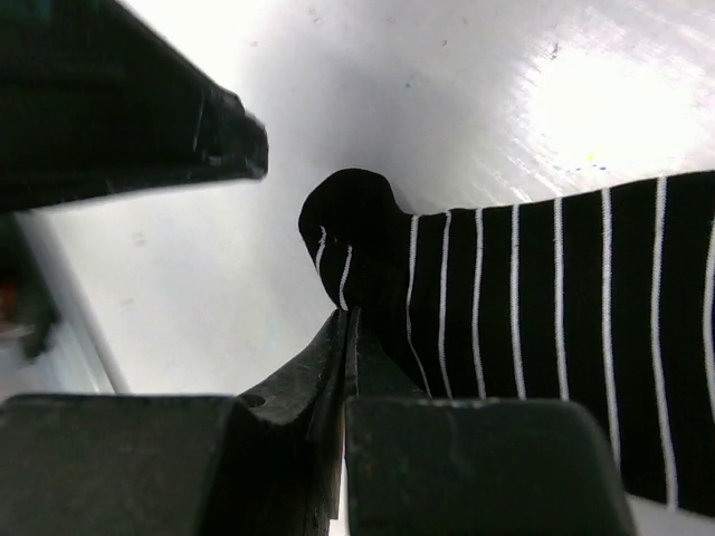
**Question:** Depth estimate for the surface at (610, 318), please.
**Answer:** 4.4 in

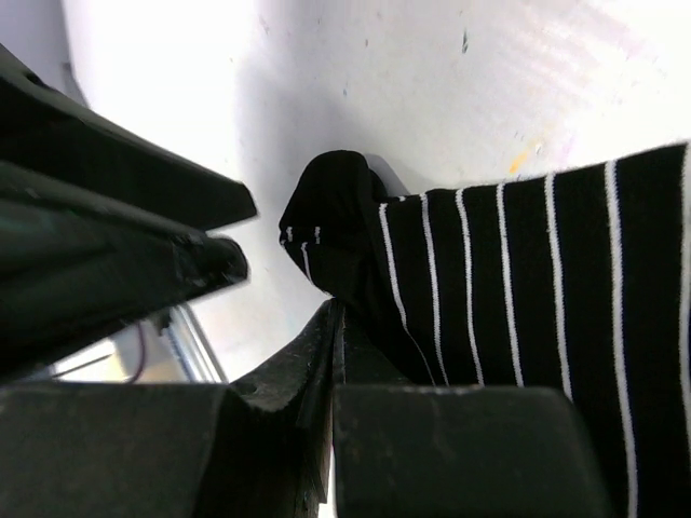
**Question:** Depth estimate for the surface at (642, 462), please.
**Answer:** 3.2 in

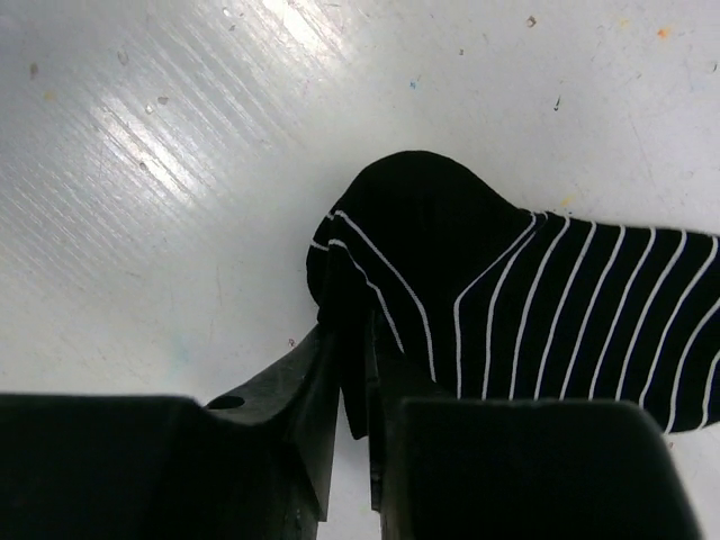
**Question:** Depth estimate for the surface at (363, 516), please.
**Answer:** 7.0 in

